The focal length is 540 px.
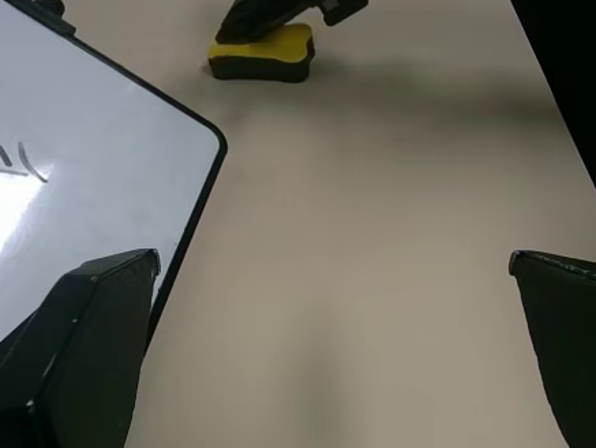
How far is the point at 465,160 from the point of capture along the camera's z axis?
0.293 meters

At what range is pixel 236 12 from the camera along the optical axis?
33.4 centimetres

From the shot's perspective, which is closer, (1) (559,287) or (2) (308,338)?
(1) (559,287)

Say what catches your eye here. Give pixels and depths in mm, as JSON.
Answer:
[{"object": "yellow eraser", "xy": [261, 51], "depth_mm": 343}]

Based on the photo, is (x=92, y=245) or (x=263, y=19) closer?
(x=92, y=245)

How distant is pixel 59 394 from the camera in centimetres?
6.2

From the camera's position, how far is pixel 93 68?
0.251 m

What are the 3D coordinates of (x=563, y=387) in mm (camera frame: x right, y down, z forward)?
(42, 26, 85)

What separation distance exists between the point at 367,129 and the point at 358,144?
1.5 centimetres

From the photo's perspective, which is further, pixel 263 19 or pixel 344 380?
pixel 263 19

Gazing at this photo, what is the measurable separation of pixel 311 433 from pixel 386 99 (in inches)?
8.48

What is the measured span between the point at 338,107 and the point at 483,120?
0.086m

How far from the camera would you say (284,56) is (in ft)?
1.117

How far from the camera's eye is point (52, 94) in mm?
230

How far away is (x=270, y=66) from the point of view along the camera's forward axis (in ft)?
1.136

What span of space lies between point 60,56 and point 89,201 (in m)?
0.078

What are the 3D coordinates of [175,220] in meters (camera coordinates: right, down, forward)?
(-0.054, -0.001, 0.235)

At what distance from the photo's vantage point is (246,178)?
292 mm
